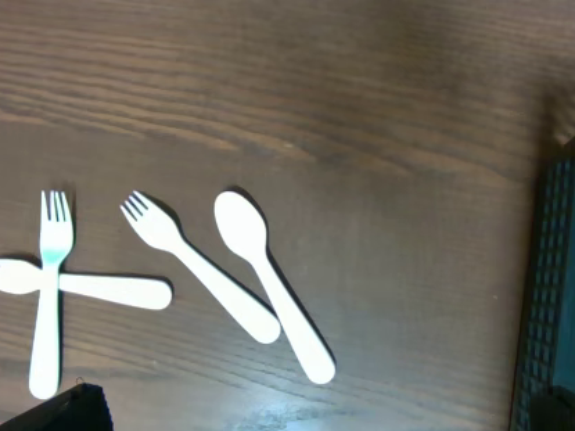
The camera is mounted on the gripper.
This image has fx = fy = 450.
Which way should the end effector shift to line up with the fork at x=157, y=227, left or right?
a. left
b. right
a
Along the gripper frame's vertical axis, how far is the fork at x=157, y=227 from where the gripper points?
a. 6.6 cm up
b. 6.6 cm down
b
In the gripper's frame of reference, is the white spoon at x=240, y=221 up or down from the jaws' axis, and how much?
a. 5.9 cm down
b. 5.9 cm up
a
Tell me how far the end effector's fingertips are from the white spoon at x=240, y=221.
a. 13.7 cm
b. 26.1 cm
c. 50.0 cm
b
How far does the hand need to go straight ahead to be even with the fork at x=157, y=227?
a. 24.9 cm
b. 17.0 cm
a
